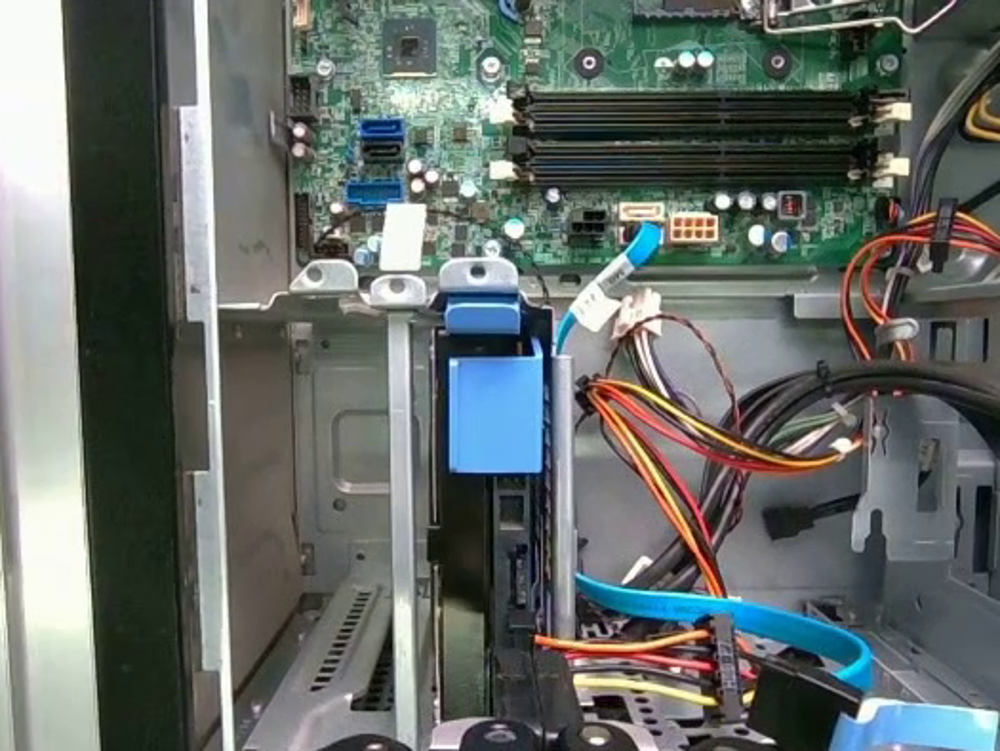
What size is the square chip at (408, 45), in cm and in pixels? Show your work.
Actual size: about 2.2 cm
Edge pixels: (408, 18), (408, 75)
Size in pixels = 75 - 18 = 57 px
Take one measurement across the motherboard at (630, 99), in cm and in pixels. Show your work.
Actual size: about 23.6 cm
Edge pixels: (288, 99), (901, 99)
Size in pixels = 901 - 288 = 613 px
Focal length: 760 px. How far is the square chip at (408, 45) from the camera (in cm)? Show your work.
Distance = focal length * actual size / size in pixels = 760 * 2.2 / 57 = 29.3 cm
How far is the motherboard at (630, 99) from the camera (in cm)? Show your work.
Distance = focal length * actual size / size in pixels = 760 * 23.6 / 613 = 29.3 cm
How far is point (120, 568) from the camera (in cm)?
15.6
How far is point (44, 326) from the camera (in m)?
0.326
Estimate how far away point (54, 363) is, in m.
0.327
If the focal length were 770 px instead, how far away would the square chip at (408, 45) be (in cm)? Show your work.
Distance = focal length * actual size / size in pixels = 770 * 2.2 / 57 = 29.7 cm
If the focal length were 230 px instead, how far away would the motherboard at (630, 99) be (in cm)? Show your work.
Distance = focal length * actual size / size in pixels = 230 * 23.6 / 613 = 8.9 cm
